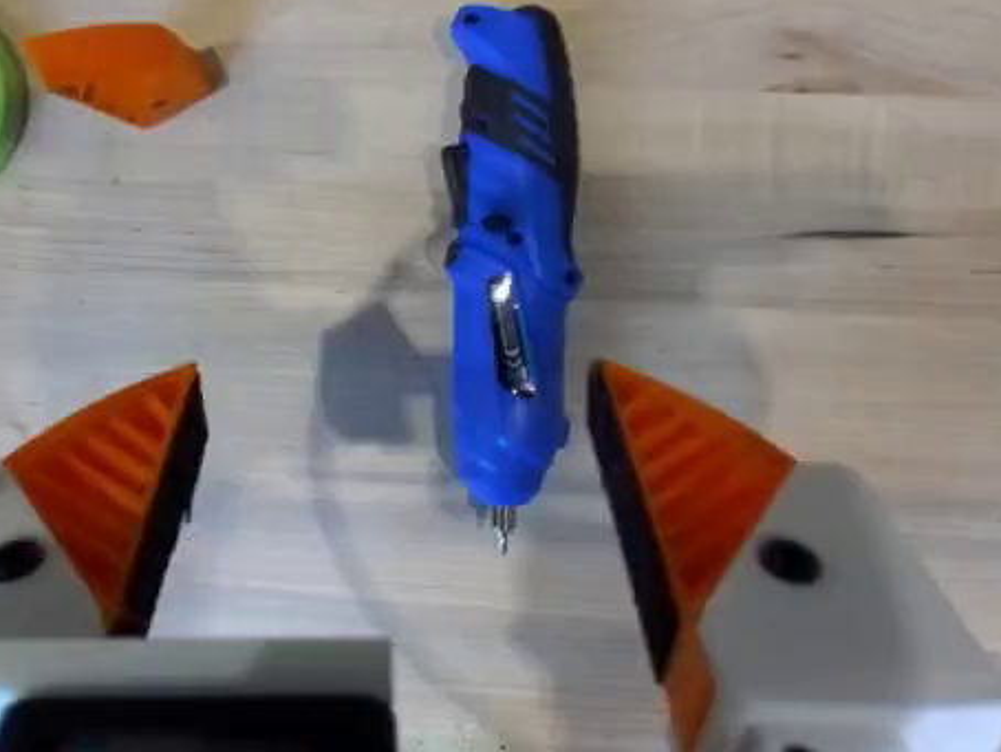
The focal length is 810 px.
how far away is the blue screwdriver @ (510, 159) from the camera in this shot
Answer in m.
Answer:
approximately 0.318 m
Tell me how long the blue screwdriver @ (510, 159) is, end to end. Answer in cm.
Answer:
approximately 20.1 cm
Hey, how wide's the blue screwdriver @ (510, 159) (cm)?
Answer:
approximately 5.3 cm
